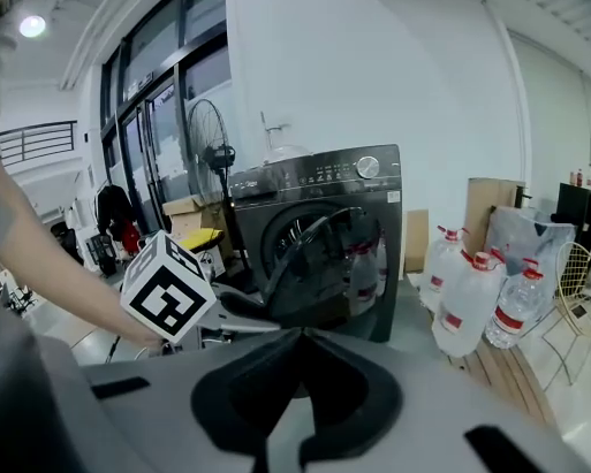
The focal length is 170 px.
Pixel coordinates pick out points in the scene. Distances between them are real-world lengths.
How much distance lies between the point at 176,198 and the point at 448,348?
10.169 ft

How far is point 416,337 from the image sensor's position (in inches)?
28.00

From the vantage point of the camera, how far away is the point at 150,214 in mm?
2434

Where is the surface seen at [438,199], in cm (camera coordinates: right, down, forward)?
(105.6, -28.5, 105.6)

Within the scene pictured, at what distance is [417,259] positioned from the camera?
1197mm

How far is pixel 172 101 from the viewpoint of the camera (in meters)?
1.695

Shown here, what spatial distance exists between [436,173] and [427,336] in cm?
108.3

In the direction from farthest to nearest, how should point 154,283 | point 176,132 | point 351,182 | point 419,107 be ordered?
point 176,132, point 419,107, point 351,182, point 154,283

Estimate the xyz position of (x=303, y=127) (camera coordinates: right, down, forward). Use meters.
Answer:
(0.054, -0.807, 1.166)

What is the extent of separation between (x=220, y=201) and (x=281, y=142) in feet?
2.895

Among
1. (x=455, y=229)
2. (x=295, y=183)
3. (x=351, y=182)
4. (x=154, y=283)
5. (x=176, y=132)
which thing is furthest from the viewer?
(x=176, y=132)

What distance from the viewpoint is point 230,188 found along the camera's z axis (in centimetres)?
64.3

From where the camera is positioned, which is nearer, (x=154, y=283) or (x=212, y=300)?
(x=154, y=283)

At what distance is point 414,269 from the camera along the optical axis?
1.226 m

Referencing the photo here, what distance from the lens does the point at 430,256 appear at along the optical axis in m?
0.925

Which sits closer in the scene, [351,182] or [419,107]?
[351,182]

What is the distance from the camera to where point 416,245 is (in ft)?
3.849

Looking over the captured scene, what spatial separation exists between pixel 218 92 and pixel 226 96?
0.453 feet

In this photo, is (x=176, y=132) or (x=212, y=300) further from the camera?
(x=176, y=132)

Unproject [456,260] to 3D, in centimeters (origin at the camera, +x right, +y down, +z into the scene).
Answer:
(78.7, 11.1, 65.4)

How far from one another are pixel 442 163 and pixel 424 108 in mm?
412

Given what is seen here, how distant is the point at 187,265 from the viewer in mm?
151

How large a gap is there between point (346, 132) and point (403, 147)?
1.369 ft
